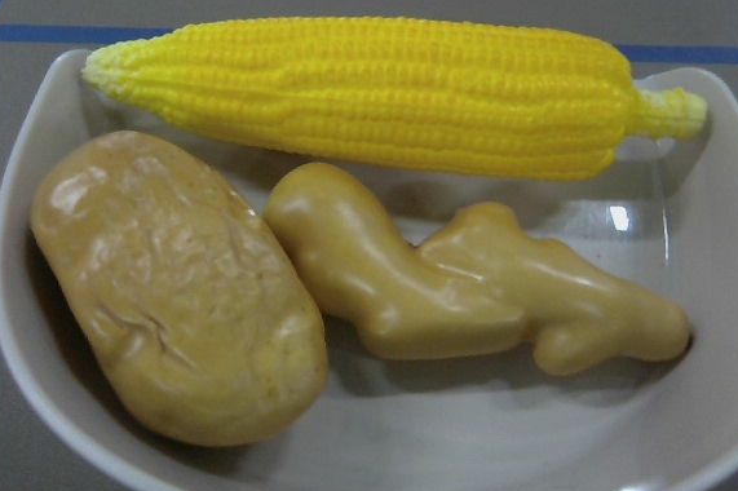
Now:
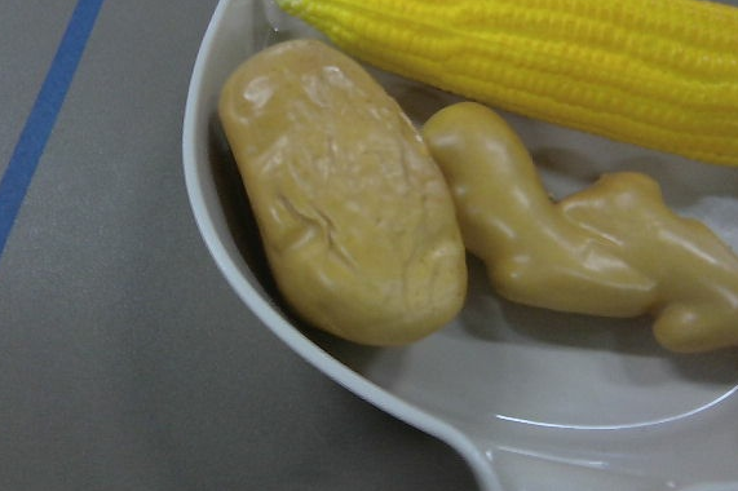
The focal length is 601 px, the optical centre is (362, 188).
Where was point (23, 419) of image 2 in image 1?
out of view
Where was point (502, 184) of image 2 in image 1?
[357, 239]
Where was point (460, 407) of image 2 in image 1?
[342, 477]
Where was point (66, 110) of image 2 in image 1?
out of view
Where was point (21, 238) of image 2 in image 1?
out of view
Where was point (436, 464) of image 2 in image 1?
out of view
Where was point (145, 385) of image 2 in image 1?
out of view
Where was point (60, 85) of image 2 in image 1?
out of view
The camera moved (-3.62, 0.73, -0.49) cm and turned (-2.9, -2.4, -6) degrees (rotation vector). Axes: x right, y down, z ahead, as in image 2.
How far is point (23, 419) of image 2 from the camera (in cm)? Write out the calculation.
In image 1: out of view, so can't triangulate
Depth by eye ≈ 17.4 cm
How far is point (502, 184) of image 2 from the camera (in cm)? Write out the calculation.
In image 1: (357, 239)
Lens distortion: small
With the camera's turn undone = (357, 239) rotated by (2.9, 2.4, 6) degrees = (378, 209)
Parallax in x = 378 − 502 = -124 px
Pixels from centre = 378 − 362 = 16 px
Depth = (focal length × move right − pixels from centre × move ahead) / parallax = (601 × (-3.62) − 16 × (-0.49)) / (-124) = (-2175.62 − (-7.84)) / (-124) = -2167.78 / (-124) = 17.5 cm
